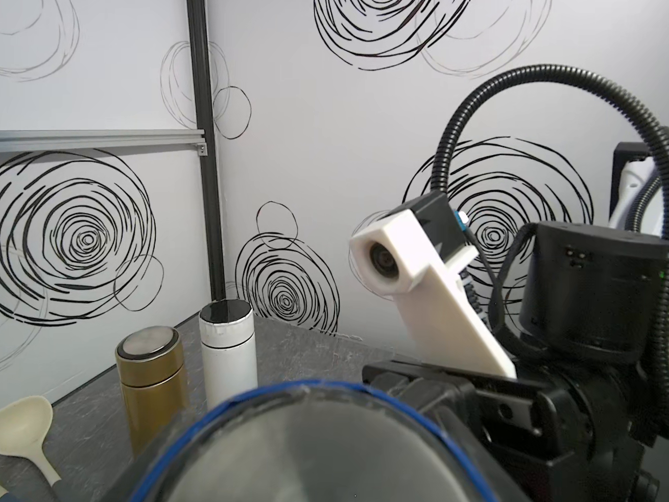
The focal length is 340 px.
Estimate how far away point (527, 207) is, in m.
0.60
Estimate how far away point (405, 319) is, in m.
0.18
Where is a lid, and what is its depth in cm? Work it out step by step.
Position in the image: (148, 352)
Edges: (143, 329), (156, 383)
Span in the image = sqrt((156 - 143)**2 + (383 - 329)**2) = 56 px
Physical span ~ 5.7 cm
Distance = focal length * physical span / span in the image = 340 * 5.7 / 56 = 34.6 cm
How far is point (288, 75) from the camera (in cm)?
75.1
